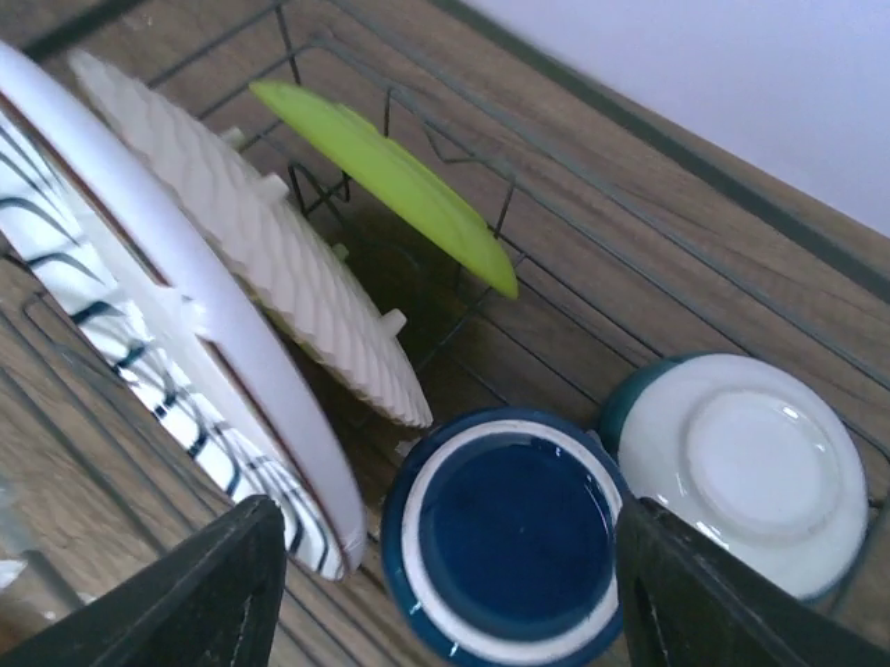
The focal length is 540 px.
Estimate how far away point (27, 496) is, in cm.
26.0
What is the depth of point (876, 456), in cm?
29.0
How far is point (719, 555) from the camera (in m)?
0.071
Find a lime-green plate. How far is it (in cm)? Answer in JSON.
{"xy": [341, 135], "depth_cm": 19.2}
